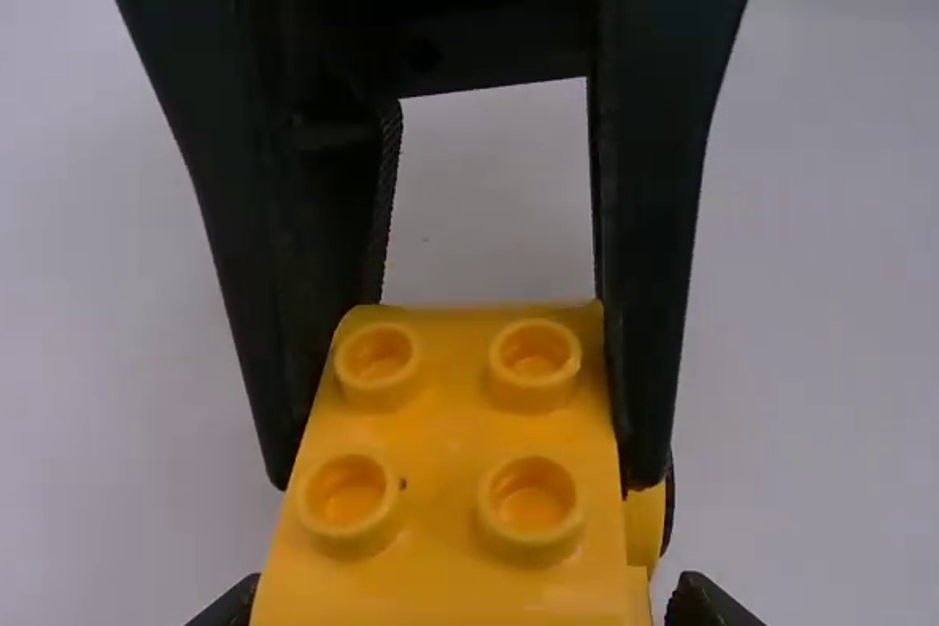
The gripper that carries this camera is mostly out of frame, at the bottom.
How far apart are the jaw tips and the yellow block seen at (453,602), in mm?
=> About 41mm.
